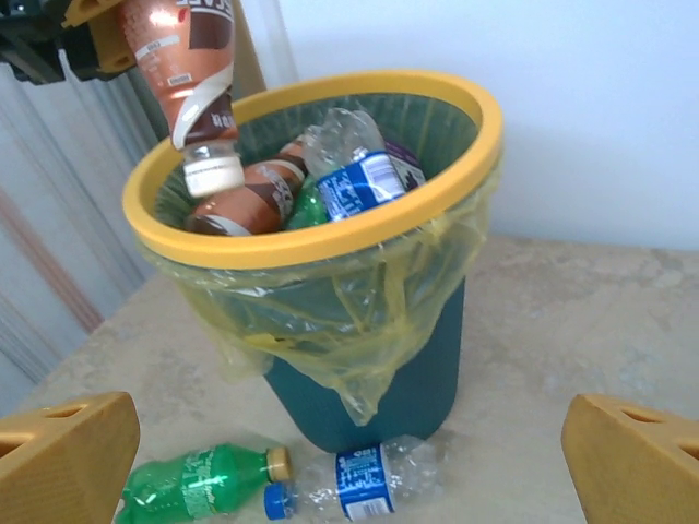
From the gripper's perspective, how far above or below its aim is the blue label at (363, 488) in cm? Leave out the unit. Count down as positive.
+25.9
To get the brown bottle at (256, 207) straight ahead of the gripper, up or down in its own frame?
down
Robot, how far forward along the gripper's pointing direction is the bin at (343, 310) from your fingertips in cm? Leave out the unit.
14.1
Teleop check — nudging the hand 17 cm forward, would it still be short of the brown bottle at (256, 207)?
yes
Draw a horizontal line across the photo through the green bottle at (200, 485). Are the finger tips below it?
no
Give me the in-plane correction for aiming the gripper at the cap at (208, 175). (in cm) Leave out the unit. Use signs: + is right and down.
[-8.1, -0.6]
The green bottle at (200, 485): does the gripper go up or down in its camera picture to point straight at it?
down
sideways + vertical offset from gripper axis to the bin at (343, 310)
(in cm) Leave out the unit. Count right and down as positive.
[-0.4, +6.6]
